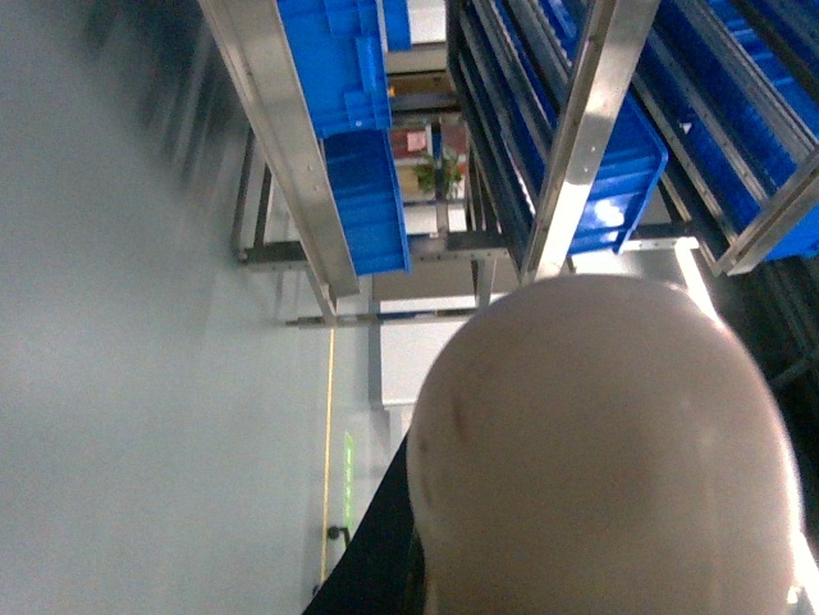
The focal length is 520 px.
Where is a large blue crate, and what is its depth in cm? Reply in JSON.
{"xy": [334, 35], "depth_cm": 81.5}
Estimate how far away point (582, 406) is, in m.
0.074
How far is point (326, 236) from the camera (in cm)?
119.6
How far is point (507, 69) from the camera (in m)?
1.549
